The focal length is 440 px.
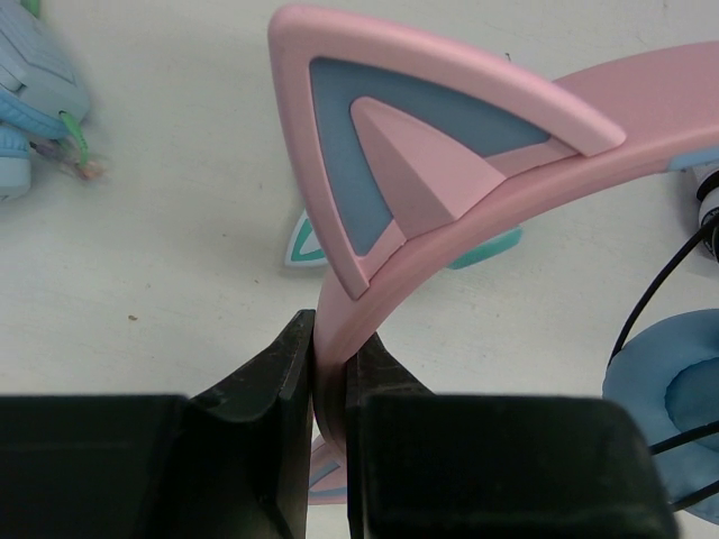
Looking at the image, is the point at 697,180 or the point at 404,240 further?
the point at 697,180

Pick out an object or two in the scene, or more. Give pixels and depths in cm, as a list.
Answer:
- rigid pink headband (629, 112): 7.0 cm

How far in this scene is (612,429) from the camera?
0.107 feet

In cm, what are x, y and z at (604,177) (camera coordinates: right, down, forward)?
(4.0, -1.5, 7.0)

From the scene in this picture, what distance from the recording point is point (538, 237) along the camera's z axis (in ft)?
1.336

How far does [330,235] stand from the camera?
0.085 m

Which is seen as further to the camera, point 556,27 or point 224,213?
point 556,27

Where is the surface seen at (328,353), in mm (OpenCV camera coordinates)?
(-5, 19, 104)

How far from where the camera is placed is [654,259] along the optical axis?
0.421m

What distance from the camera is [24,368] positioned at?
1.160 feet

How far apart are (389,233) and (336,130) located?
0.023 metres

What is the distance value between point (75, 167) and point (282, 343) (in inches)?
13.41

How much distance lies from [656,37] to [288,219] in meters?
0.400

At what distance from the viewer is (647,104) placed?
0.230 ft

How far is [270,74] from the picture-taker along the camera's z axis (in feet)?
1.249

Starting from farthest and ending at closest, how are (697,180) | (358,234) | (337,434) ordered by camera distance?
(697,180) → (337,434) → (358,234)

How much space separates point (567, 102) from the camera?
6.6 cm

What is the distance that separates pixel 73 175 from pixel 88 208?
0.029 meters
